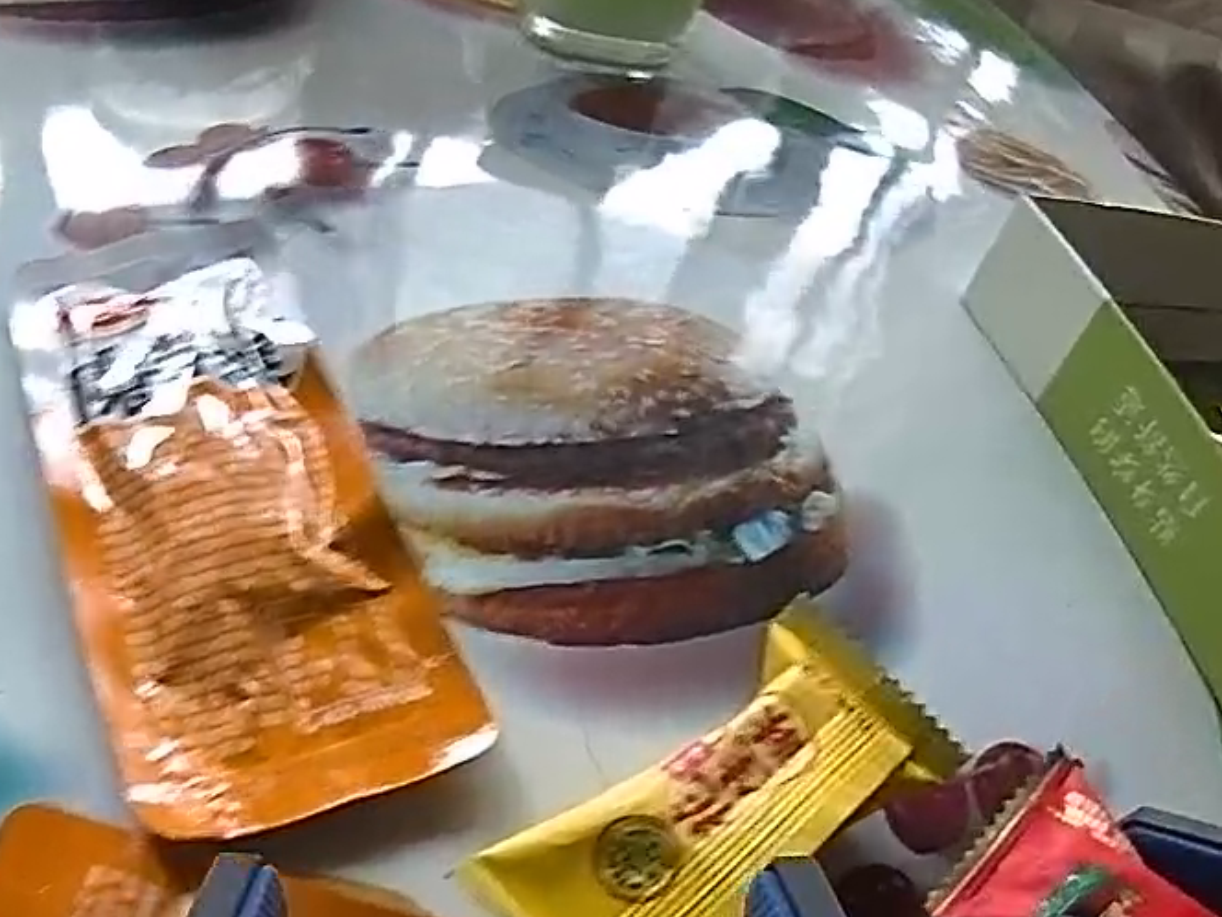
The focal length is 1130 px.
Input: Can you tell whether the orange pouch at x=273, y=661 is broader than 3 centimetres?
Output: yes
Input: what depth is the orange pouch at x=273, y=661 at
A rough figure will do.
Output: 16 centimetres
